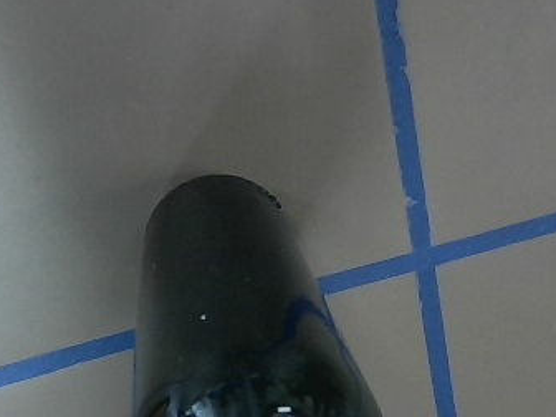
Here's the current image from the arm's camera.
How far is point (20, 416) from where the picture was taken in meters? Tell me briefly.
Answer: Roughly 0.354m.
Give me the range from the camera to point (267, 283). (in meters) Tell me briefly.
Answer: 0.228m, roughly.
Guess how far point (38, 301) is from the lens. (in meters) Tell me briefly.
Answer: Approximately 0.338m.
